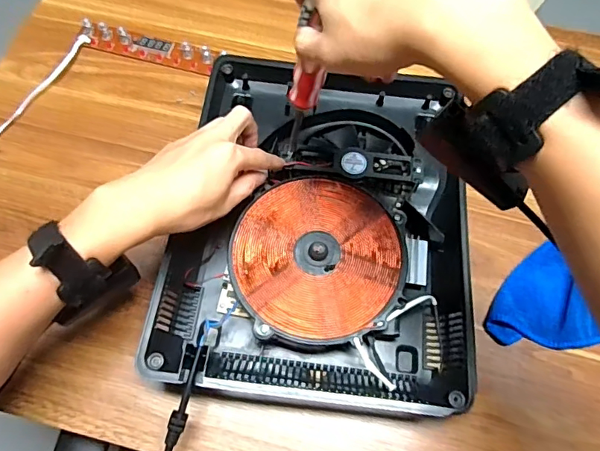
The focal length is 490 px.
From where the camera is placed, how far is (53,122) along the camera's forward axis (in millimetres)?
554

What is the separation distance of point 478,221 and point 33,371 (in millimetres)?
458

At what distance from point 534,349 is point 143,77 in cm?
52.3

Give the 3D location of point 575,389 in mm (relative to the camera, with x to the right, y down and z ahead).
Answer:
(250, 148, 447)

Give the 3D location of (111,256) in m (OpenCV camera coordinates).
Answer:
(-0.138, 0.022, 0.356)

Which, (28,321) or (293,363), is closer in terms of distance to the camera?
(28,321)

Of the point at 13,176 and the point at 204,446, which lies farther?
the point at 13,176

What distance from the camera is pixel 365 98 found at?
1.769 ft

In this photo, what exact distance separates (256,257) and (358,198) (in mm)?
114

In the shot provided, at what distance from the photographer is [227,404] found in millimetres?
443

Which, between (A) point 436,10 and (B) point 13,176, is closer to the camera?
(A) point 436,10

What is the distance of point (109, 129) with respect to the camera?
552 mm

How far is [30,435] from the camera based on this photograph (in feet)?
1.922

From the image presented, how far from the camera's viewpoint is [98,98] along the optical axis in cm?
57.4

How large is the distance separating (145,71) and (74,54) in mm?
90

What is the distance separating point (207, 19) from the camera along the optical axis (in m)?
0.626

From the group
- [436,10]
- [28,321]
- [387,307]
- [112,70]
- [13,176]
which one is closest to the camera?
[436,10]

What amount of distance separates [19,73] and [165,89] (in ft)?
0.581

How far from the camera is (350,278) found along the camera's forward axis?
43.3cm

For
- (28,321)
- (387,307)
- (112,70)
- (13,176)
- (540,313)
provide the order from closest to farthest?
(28,321)
(387,307)
(540,313)
(13,176)
(112,70)

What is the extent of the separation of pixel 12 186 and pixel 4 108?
0.369 feet

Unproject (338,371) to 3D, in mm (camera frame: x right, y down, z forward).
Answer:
(33, 128, 432)

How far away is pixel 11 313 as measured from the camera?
1.061 ft
